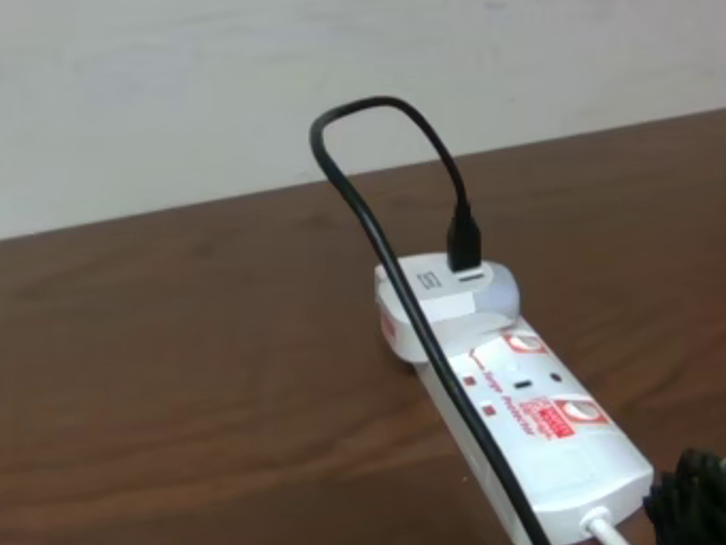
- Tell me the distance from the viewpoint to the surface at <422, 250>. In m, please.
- About 0.504 m.
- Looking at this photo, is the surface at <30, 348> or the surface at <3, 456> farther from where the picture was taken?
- The surface at <30, 348>.
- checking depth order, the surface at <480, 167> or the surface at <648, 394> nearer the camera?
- The surface at <648, 394>.
